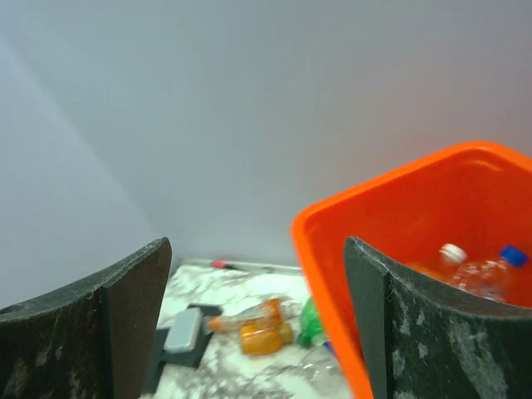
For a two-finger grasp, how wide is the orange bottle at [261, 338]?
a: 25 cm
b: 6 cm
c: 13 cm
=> b
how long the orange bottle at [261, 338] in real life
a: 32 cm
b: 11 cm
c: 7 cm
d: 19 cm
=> b
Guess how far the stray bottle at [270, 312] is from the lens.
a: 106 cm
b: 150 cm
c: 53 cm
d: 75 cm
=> d
